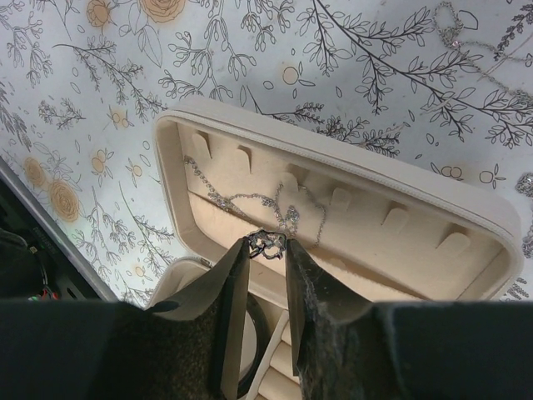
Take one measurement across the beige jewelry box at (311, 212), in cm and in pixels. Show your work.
Actual size: about 15.8 cm
Edges: (157, 162), (514, 280)
Apparent size = sqrt((514 - 157)^2 + (280 - 162)^2) = 376 px
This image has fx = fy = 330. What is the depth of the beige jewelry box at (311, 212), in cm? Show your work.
Depth = focal length * actual size / apparent size = 330 * 15.8 / 376 = 13.9 cm
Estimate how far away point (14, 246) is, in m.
0.276
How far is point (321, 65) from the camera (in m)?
0.165
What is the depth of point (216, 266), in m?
0.107
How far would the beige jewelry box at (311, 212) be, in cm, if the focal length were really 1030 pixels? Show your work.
Depth = focal length * actual size / apparent size = 1030 * 15.8 / 376 = 43.3 cm
